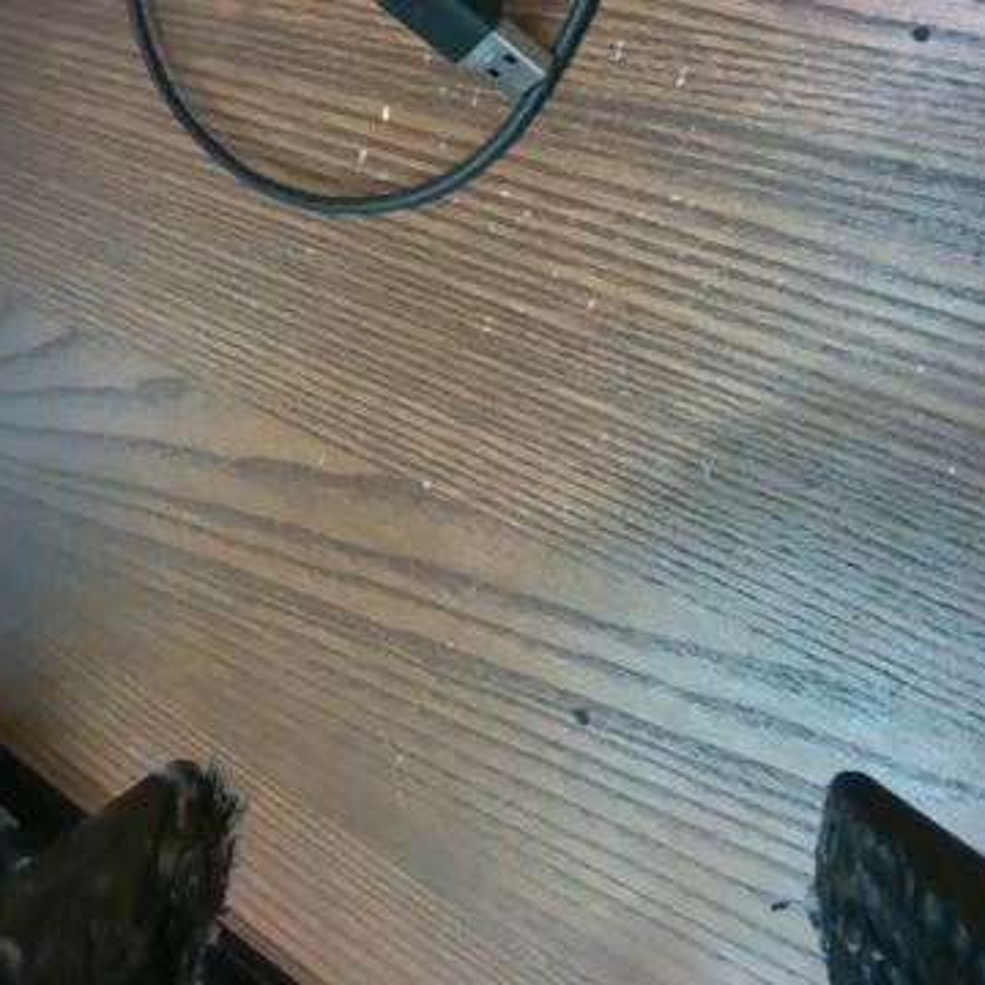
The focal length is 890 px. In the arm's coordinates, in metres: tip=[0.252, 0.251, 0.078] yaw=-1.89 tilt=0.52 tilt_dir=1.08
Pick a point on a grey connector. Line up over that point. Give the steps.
Grey connector: pixel (507, 56)
Going straight down, the gripper lands at: (768, 537)
Gap right in the image ≈ -0.052 m
Gap up in the image ≈ 0.085 m
Image right, in the arm's axes = (cos(yaw), sin(yaw)) = (cos(-1.89), sin(-1.89)) = (-0.314, -0.949)
Image up, in the arm's axes = (-sin(yaw), cos(yaw)) = (0.949, -0.314)
Move = gap right * image right + gap up * image up = -0.052 * (-0.314, -0.949) + 0.085 * (0.949, -0.314) = (0.097, 0.023) m
Goal = tip + move = (0.252, 0.251) + (0.097, 0.023) = (0.349, 0.274) m
Distance to move = sqrt(0.097^2 + 0.023^2) = 0.100 m
Lined up before the move (within 0.02 m)? 0.100 >= 0.02, so no
